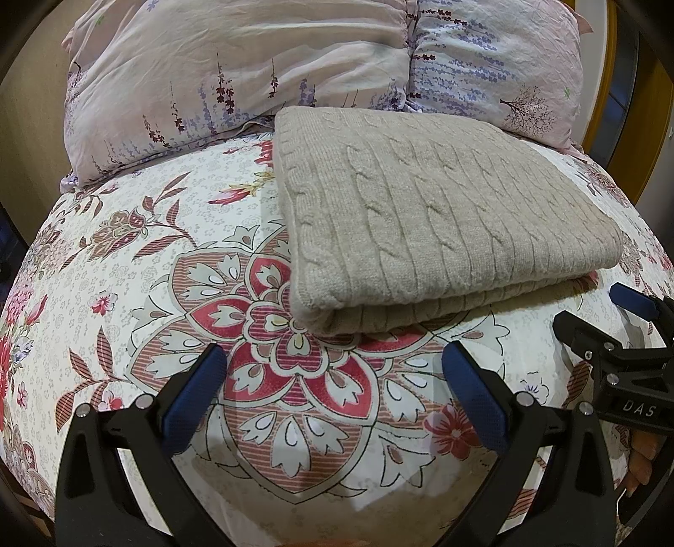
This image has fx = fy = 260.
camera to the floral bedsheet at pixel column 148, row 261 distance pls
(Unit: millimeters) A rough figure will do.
152 mm.

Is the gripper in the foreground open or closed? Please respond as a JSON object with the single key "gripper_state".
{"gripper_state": "open"}

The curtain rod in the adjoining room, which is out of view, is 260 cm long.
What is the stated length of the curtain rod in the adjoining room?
260 cm

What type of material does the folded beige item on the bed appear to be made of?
Knitted fabric

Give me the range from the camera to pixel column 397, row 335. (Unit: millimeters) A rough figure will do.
119 mm.

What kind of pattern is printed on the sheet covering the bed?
A floral pattern

